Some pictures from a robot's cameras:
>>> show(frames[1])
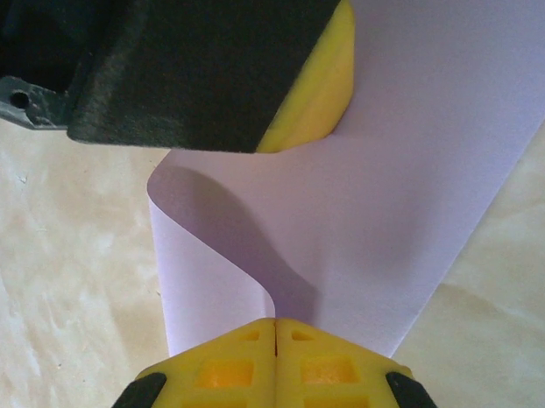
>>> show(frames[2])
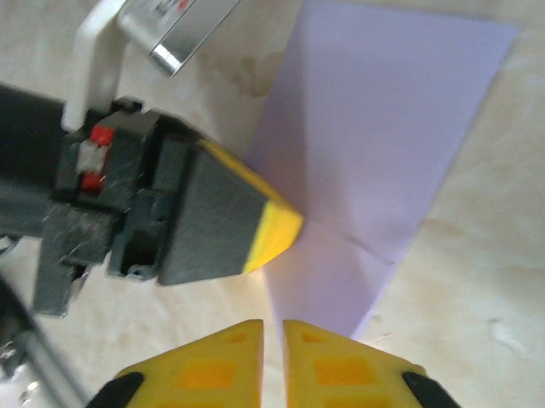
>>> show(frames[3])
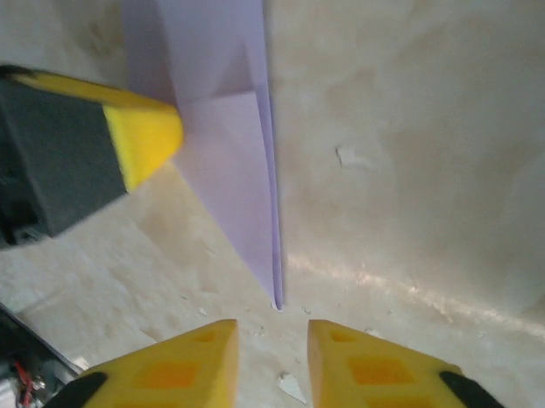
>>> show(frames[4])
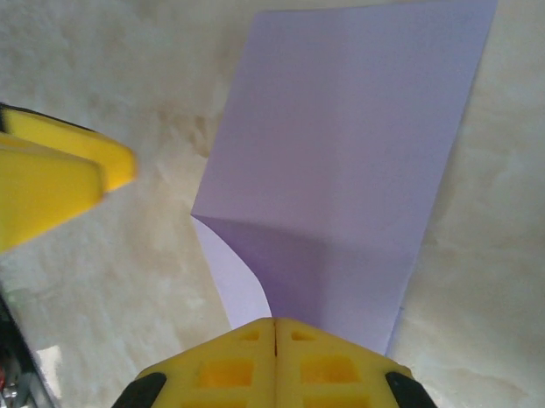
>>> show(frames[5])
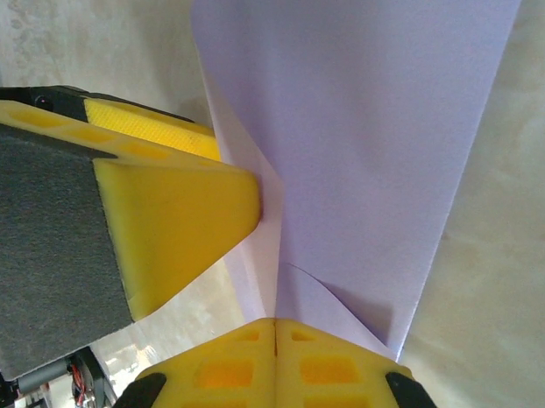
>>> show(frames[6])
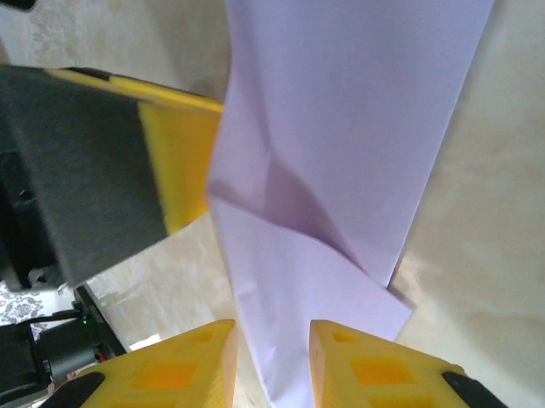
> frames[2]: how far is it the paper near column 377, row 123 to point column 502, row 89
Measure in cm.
Just about 4.8 centimetres.
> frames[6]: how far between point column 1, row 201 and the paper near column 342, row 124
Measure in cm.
Estimated: 10.3 centimetres.
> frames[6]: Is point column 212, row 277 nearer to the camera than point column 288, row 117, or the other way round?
It's point column 288, row 117.
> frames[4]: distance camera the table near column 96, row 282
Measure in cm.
The table near column 96, row 282 sits about 26.1 centimetres away.
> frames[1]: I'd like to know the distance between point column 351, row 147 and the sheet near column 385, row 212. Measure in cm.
Roughly 2.2 centimetres.
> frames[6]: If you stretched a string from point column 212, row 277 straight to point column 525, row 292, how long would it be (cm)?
I'd say 14.9 centimetres.
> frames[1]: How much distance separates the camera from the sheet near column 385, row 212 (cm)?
The camera is 9.7 centimetres from the sheet near column 385, row 212.
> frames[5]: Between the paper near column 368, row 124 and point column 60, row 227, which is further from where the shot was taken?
Looks like the paper near column 368, row 124.
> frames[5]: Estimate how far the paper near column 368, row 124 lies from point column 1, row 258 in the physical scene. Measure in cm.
About 8.6 centimetres apart.
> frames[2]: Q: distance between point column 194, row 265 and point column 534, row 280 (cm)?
Roughly 13.0 centimetres in a straight line.
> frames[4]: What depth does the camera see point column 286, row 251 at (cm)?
Depth: 15.1 centimetres.
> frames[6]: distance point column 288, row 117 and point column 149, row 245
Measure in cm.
The distance is about 6.6 centimetres.
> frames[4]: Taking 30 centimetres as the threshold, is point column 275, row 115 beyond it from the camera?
no
